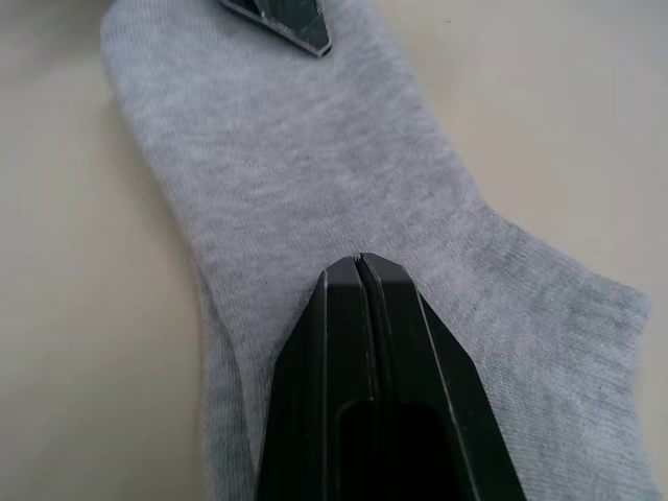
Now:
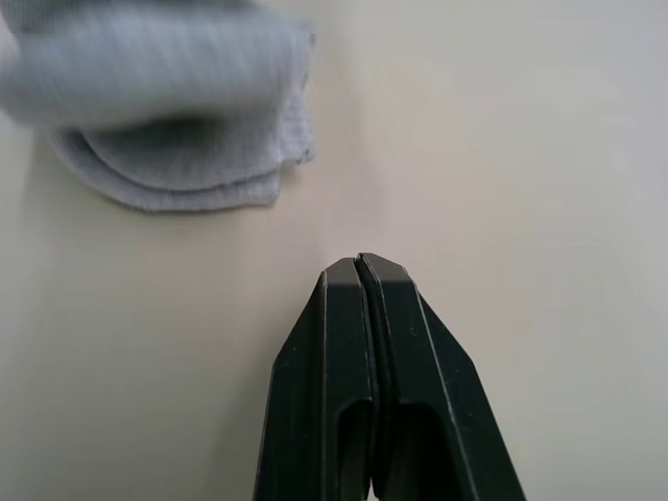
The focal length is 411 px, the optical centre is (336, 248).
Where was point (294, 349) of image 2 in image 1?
on the gripper
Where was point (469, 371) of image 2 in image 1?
on the gripper
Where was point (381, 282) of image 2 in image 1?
on the gripper
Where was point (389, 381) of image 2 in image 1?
on the gripper
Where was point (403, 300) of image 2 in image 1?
on the gripper
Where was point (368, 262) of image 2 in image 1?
on the gripper
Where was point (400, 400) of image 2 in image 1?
on the gripper
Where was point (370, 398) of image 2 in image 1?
on the gripper
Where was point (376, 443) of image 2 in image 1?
on the gripper
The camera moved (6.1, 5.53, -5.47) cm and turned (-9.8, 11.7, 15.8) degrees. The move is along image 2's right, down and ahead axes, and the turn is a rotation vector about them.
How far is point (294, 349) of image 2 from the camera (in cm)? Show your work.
In image 1: it moves with the camera, so can't triangulate
Depth by eye ≈ 6.4 cm
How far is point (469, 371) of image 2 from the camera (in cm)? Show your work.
In image 1: it moves with the camera, so can't triangulate
Depth by eye ≈ 6.2 cm
